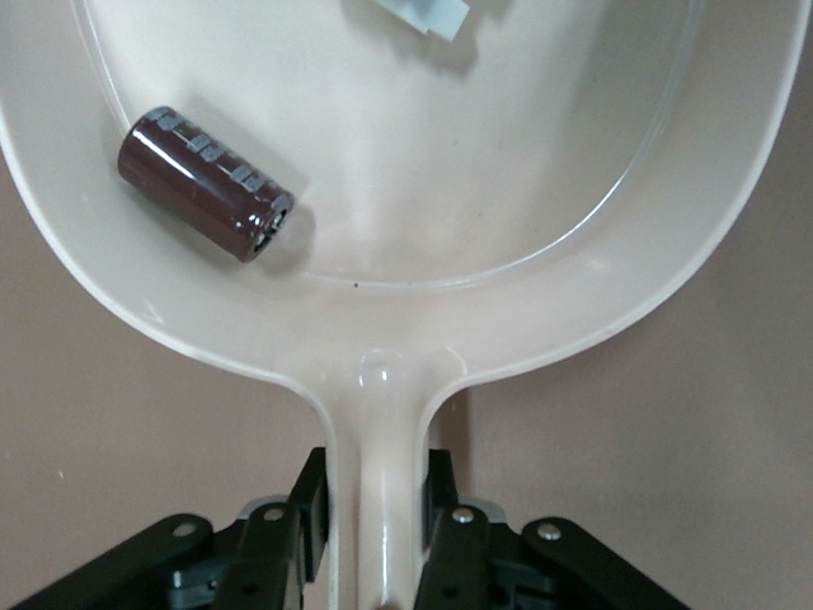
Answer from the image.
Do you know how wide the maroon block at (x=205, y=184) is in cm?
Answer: 2.8 cm
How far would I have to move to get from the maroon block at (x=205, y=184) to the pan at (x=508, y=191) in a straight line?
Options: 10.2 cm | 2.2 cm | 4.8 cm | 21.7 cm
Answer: 10.2 cm
